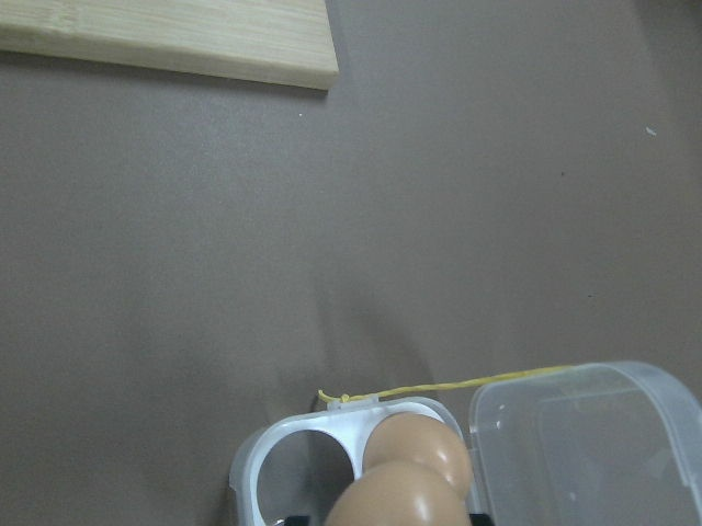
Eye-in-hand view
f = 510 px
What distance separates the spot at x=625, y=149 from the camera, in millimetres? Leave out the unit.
442
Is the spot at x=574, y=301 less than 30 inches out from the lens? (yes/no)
Yes
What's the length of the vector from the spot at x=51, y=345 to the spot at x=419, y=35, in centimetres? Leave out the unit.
31.2
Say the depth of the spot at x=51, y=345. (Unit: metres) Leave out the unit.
0.207
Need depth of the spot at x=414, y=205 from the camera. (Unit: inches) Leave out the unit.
12.4
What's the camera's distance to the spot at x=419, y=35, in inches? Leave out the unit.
14.7
